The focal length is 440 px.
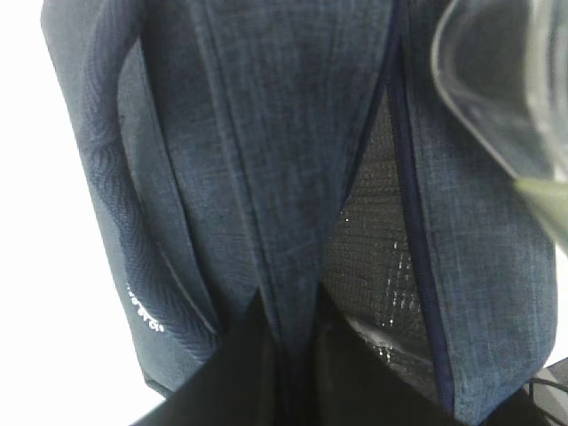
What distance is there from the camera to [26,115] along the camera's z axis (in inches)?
9.55

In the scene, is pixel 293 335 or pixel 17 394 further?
pixel 17 394

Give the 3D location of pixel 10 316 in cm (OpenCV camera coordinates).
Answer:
(-15.7, 6.7, 25.2)

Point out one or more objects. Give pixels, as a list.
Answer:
- clear lunch box [497, 80]
- lunch bag [248, 159]

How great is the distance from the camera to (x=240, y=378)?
74 mm

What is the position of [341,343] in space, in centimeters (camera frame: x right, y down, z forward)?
(1.1, 2.8, 8.5)

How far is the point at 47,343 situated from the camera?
0.255m

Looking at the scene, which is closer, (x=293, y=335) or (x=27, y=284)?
(x=293, y=335)

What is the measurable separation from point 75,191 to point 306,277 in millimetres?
202

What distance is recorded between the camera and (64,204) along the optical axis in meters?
0.248

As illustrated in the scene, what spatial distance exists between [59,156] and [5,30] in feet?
0.236

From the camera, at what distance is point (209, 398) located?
68 mm

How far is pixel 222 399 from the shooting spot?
6.7 centimetres

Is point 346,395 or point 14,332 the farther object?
point 14,332

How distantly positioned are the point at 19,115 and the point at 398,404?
0.251 meters

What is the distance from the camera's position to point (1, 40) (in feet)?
0.778

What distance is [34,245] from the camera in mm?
249

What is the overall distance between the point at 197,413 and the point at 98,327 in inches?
8.69
